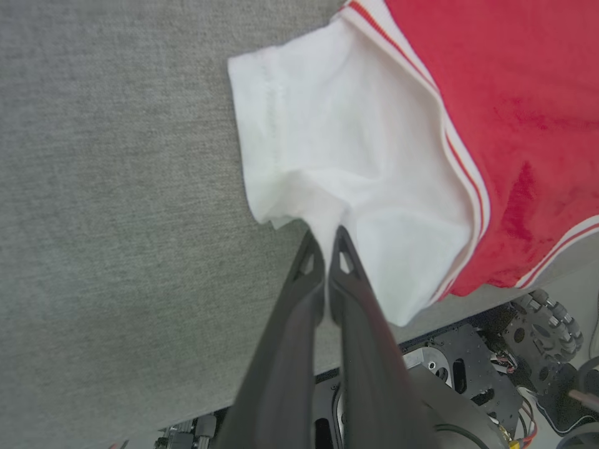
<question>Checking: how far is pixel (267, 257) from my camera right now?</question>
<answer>13.6 centimeters</answer>
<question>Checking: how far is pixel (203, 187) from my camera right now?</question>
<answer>12.0 centimeters</answer>
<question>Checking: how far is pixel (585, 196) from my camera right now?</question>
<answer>18.2 centimeters</answer>
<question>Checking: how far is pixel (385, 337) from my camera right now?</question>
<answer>6.6 centimeters</answer>
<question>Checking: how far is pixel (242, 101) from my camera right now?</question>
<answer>11.3 centimeters</answer>
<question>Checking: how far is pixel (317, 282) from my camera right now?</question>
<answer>8.1 centimeters</answer>
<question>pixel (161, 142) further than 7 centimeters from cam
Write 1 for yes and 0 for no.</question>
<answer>1</answer>
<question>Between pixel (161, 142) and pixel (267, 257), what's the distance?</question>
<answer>6.2 centimeters</answer>
